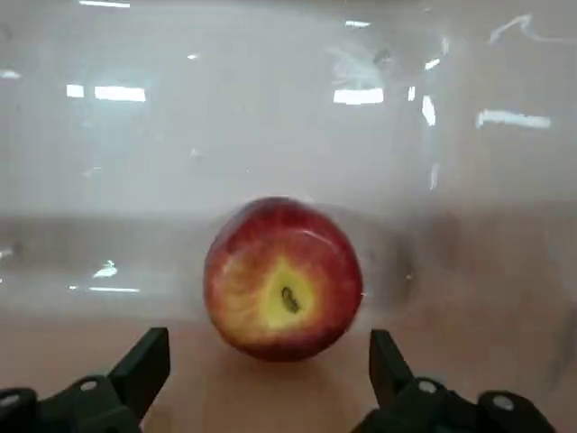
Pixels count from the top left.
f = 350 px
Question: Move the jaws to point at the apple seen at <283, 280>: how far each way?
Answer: Right: 0.2 inches and up: 1.2 inches.

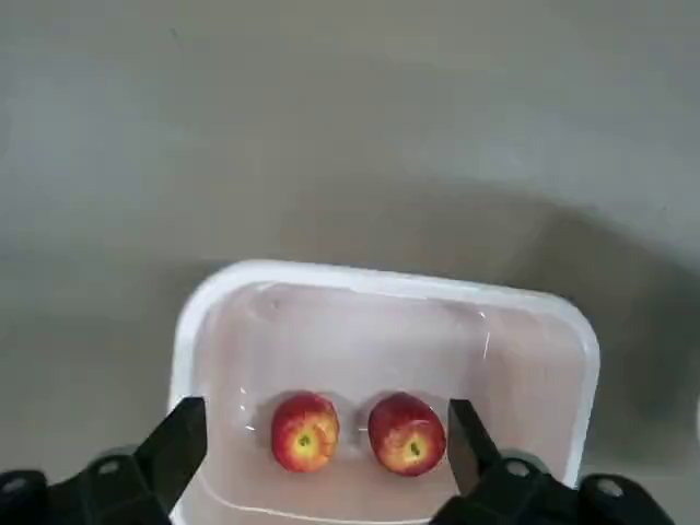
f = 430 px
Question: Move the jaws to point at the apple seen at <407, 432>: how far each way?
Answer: Right: 2.2 inches and down: 5.3 inches.

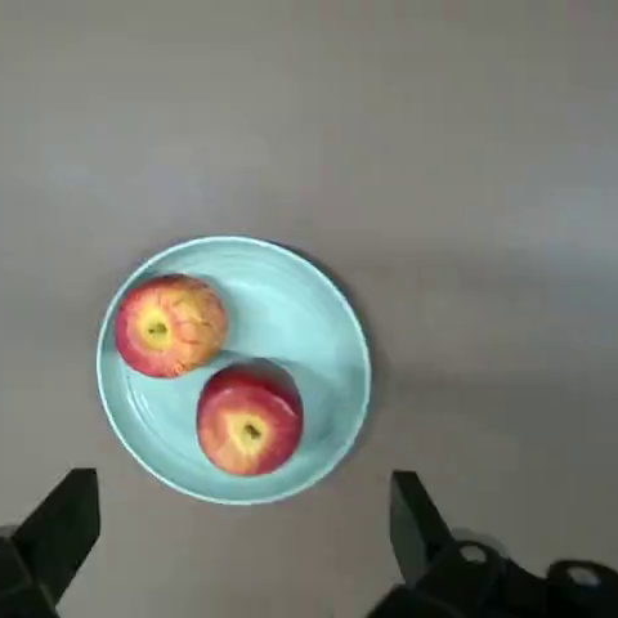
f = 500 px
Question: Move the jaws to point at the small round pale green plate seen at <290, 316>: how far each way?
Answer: Right: 0.7 inches and up: 0.9 inches.

